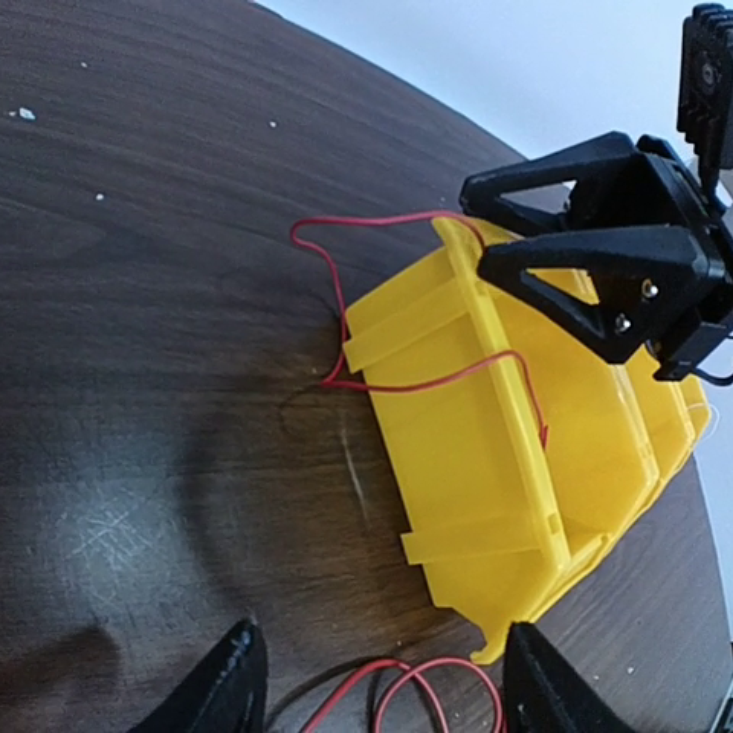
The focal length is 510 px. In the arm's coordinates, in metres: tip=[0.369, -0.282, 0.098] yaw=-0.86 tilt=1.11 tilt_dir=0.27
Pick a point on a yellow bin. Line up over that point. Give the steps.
Yellow bin: pixel (513, 519)
Going straight down, the gripper lands at: (211, 638)
Gap right in the image ~ 0.087 m
Gap up in the image ~ 0.047 m
Image right, in the arm's axes = (cos(yaw), sin(yaw)) = (cos(-0.86), sin(-0.86)) = (0.652, -0.758)
Image up, in the arm's axes = (-sin(yaw), cos(yaw)) = (0.758, 0.652)
Move = gap right * image right + gap up * image up = 0.087 * (0.652, -0.758) + 0.047 * (0.758, 0.652) = (0.092, -0.035) m
Goal = tip + move = (0.369, -0.282) + (0.092, -0.035) = (0.461, -0.317) m
Length of the move = sqrt(0.092**2 + (-0.035)**2) = 0.098 m
Lined up before the move (within 0.02 m)? 0.098 >= 0.02, so no
